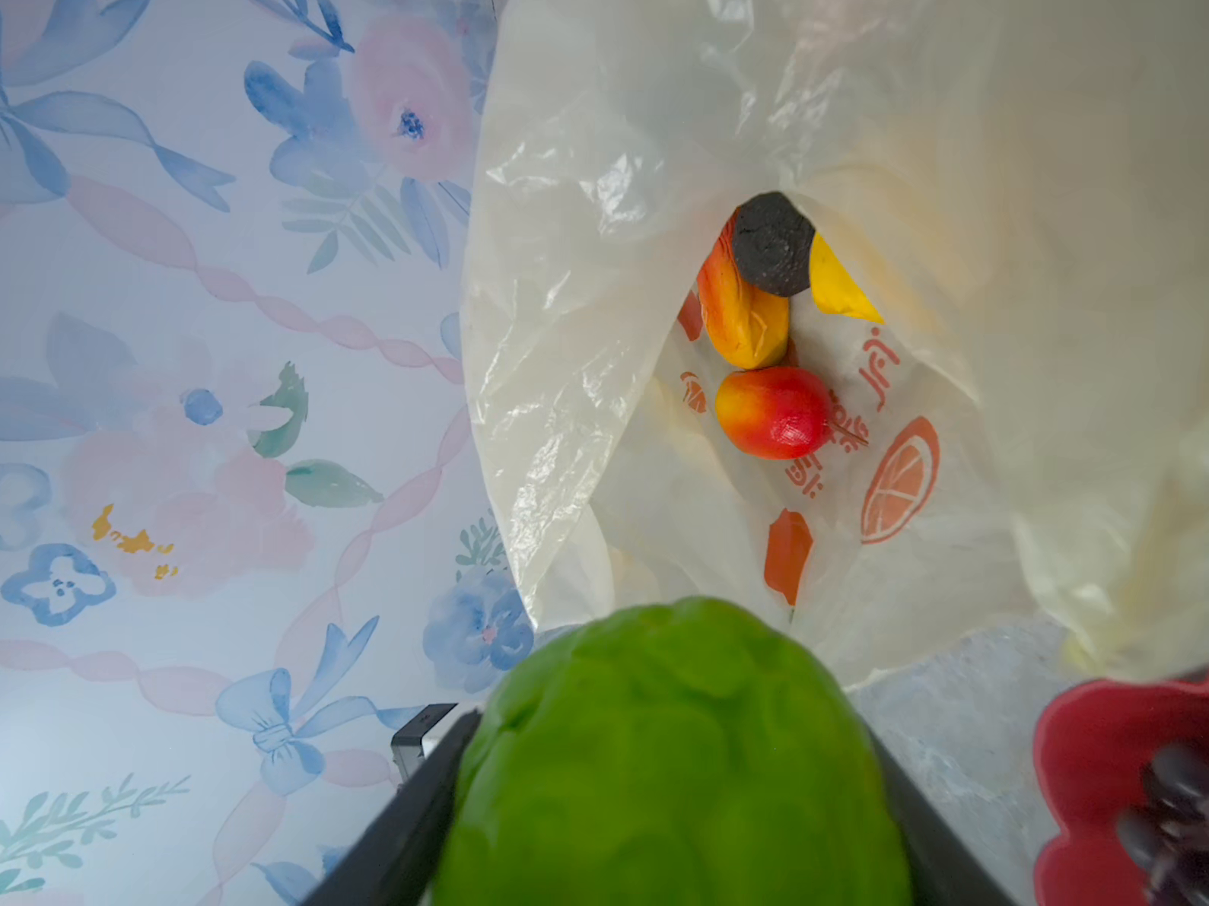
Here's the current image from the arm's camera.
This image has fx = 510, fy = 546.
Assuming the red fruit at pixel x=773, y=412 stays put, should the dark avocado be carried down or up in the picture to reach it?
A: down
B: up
A: down
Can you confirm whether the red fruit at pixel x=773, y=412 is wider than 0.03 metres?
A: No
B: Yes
B: Yes
